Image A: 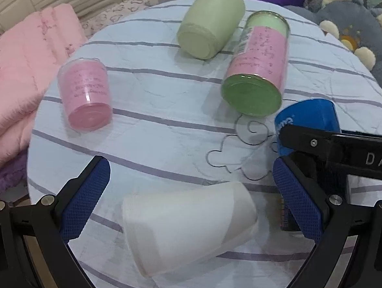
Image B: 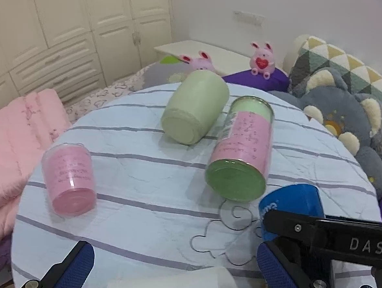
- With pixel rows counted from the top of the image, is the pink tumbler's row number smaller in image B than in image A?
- no
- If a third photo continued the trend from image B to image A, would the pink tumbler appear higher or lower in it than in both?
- higher
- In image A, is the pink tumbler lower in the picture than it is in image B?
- no
